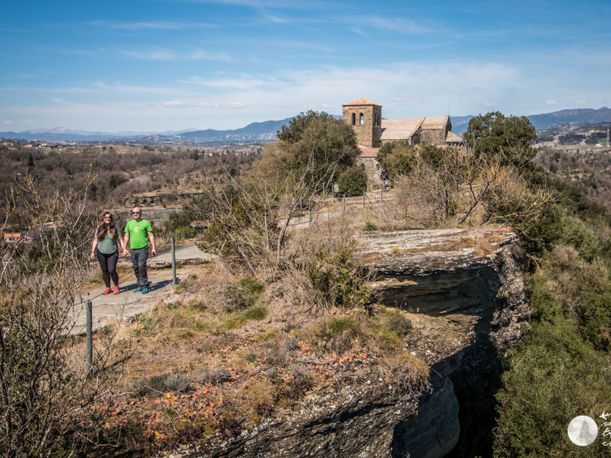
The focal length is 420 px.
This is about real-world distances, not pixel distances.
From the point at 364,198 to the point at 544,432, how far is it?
11.2m

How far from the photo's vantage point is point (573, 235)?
55.1 feet

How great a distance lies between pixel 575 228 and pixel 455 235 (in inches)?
467

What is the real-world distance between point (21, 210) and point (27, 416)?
59.4ft

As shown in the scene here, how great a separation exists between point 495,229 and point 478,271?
94.1 inches

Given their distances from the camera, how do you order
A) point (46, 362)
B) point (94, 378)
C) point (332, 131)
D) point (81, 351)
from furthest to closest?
1. point (332, 131)
2. point (81, 351)
3. point (94, 378)
4. point (46, 362)

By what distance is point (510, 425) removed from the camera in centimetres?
749

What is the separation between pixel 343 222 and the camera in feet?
27.4

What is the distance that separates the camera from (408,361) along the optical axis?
571 cm

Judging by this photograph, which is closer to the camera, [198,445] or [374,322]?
[198,445]

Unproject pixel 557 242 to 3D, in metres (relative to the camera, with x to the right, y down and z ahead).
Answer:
(9.44, 0.50, 15.44)

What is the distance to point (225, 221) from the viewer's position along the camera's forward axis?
28.5 ft

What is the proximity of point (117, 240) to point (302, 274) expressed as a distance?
3.35m

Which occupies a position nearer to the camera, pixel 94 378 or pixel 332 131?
pixel 94 378

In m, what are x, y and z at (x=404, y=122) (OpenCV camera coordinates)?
(13.91, -15.03, 58.52)

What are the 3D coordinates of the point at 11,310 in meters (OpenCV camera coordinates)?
(-2.40, 0.66, 3.48)

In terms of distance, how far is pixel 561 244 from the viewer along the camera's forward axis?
52.6 ft

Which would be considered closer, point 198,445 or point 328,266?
point 198,445

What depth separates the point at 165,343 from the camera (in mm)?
5871

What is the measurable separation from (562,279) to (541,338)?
4248mm

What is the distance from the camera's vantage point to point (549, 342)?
9.97 m

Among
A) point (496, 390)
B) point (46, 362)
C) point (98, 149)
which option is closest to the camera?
point (46, 362)

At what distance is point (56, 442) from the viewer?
3.50 metres
